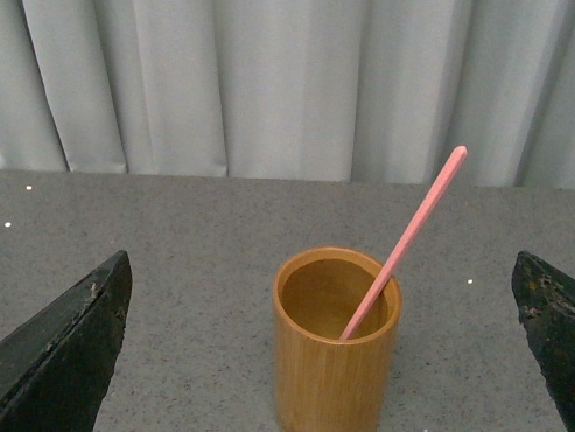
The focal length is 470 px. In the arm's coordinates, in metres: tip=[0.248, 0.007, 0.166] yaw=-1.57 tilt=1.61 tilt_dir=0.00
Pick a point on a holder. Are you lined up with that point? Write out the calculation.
Holder: pixel (335, 346)
Going straight down, the gripper lands: below the image
Error right in the image ≈ 0.022 m
Error up in the image ≈ 0.109 m
Image right, in the arm's axes = (cos(yaw), sin(yaw)) = (cos(-1.57), sin(-1.57)) = (0.001, -1.000)
Image up, in the arm's axes = (-sin(yaw), cos(yaw)) = (1.000, 0.001)
Move = error right × image right + error up × image up = 0.022 × (0.001, -1.000) + 0.109 × (1.000, 0.001) = (0.109, -0.022) m
Target = tip + move = (0.248, 0.007) + (0.109, -0.022) = (0.357, -0.015) m
Length of the move = √(0.109² + (-0.022)²) = 0.111 m
Lined up (within 0.02 m)? 0.111 ≥ 0.02, so no
